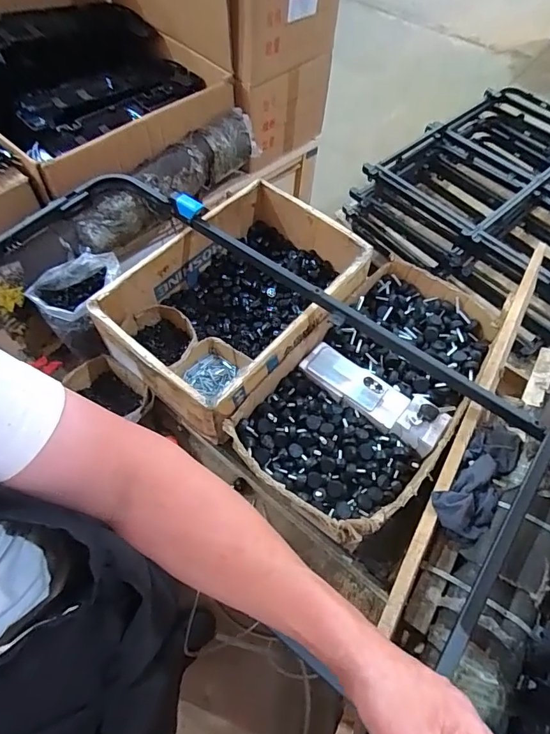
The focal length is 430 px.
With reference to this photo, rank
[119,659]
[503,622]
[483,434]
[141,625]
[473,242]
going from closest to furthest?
1. [119,659]
2. [141,625]
3. [503,622]
4. [483,434]
5. [473,242]

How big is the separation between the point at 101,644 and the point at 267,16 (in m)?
1.316

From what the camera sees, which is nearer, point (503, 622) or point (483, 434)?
point (503, 622)

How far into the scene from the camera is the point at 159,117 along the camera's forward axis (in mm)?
1069

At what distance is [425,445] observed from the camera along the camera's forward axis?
0.788 metres

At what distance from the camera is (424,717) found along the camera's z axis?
12.60 inches

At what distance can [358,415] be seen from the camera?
86.5 cm

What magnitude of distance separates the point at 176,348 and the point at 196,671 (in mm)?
948

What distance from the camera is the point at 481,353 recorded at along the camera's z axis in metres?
0.910

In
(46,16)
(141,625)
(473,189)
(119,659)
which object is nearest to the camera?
(119,659)

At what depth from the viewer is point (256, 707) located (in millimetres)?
1212

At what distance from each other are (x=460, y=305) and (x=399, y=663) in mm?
782

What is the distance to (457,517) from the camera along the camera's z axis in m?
0.645

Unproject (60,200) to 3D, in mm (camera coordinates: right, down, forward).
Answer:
(-449, -349, 912)

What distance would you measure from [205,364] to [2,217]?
0.529 meters

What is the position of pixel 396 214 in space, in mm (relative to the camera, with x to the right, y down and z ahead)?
(514, -642, 1814)

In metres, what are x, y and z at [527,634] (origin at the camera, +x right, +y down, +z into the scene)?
(0.335, 0.354, 0.567)

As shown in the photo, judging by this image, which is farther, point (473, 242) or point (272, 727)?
point (473, 242)

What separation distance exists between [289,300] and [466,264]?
1010mm

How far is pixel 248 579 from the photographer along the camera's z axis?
36.8 cm

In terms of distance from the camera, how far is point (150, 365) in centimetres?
78.7

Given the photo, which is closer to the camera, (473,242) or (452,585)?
(452,585)

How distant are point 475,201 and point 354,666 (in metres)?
2.136
